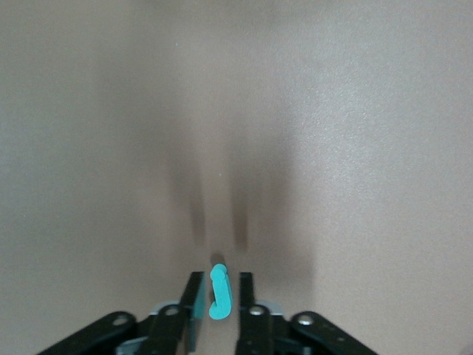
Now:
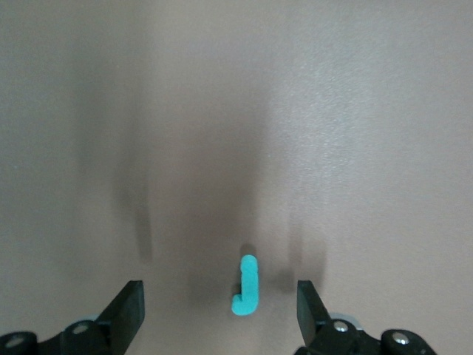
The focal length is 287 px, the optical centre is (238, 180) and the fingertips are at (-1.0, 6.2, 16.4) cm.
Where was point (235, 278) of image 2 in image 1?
[209, 286]
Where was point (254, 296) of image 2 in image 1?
[227, 300]
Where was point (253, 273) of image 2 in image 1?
[222, 279]
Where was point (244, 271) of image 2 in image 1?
[215, 279]
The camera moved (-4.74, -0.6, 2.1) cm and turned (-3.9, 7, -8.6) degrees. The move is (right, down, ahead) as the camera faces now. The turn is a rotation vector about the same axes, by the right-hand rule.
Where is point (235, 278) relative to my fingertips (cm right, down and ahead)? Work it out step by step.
Same point in image 1: (209, 286)
Lens distortion: small
Without the rotation = (209, 286) rotated by (3.9, -7, 8.6) degrees = (160, 258)
Disparity in x = 160 - 235 = -75 px
Pixels from centre = 160 - 238 = -78 px
Depth = (focal length * move right - pixels from centre * move ahead) / disparity = (287 * (-4.74) - (-78) * 2.1) / (-75) = (-1360.38 - (-163.8)) / (-75) = -1196.58 / (-75) = 16.0 cm
Right of the camera = (x - centre x) * depth / focal length = (235 - 238) * 16.0 / 287 = -0.2 cm
Down from the camera = (y - centre y) * depth / focal length = (278 - 180) * 16.0 / 287 = 5.5 cm
From the fingertips = (right, down, depth) - fingertips = (-0.2, 5.5, 16.0) - (-1.0, 6.2, 16.4) = (0.8, -0.7, -0.4) cm
Between the fingers? yes
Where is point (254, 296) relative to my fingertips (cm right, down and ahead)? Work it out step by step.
Same point in image 1: (227, 300)
Lens distortion: small
Without the rotation = (227, 300) rotated by (3.9, -7, 8.6) degrees = (176, 274)
Disparity in x = 176 - 254 = -78 px
Pixels from centre = 176 - 238 = -62 px
Depth = (focal length * move right - pixels from centre * move ahead) / disparity = (287 * (-4.74) - (-62) * 2.1) / (-78) = (-1360.38 - (-130.2)) / (-78) = -1230.18 / (-78) = 15.8 cm
Right of the camera = (x - centre x) * depth / focal length = (254 - 238) * 15.8 / 287 = 0.9 cm
Down from the camera = (y - centre y) * depth / focal length = (296 - 180) * 15.8 / 287 = 6.4 cm
From the fingertips = (right, down, depth) - fingertips = (0.9, 6.4, 15.8) - (-1.0, 6.2, 16.4) = (1.9, 0.2, -0.6) cm
Between the fingers? yes
